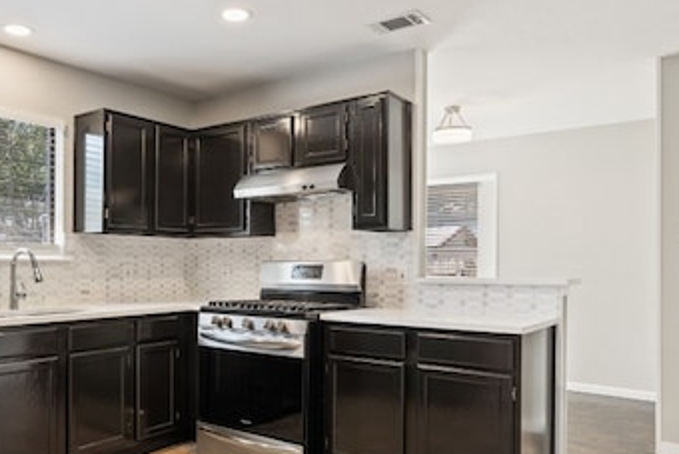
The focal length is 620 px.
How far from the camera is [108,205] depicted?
153 inches

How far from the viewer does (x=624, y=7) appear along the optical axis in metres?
3.50

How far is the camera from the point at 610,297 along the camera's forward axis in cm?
604

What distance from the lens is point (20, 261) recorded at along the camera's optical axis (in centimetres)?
358

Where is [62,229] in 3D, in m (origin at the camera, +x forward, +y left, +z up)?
(3.88, 1.83, -0.01)

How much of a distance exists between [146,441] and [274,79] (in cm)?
266

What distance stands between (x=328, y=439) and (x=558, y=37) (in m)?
2.72

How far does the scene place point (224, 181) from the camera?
14.5ft

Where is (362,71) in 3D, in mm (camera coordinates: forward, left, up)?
(4198, -129, 1023)

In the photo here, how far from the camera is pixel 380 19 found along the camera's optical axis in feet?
11.5

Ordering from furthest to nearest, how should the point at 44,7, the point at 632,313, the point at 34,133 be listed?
1. the point at 632,313
2. the point at 34,133
3. the point at 44,7

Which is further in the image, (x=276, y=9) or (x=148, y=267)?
(x=148, y=267)

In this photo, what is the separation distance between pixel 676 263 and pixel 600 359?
2219 millimetres

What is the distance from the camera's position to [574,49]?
13.7 ft

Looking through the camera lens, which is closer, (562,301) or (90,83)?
(562,301)

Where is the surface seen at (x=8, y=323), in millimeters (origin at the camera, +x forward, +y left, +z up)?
(2857, 1641, -475)

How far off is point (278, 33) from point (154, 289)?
208cm

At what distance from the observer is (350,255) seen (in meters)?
4.17

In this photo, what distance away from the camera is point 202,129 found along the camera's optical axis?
4.54 m

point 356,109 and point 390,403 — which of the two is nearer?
point 390,403

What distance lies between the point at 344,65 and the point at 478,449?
8.42 feet

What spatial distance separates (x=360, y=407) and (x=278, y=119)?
1.98 m

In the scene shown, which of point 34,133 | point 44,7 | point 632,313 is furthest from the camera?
point 632,313
